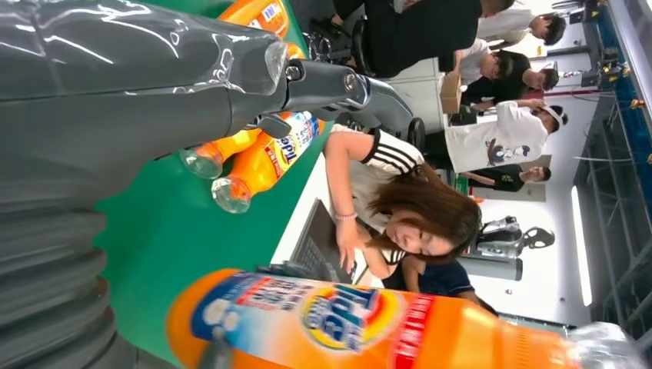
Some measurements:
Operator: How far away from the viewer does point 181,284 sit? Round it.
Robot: Around 0.48 meters
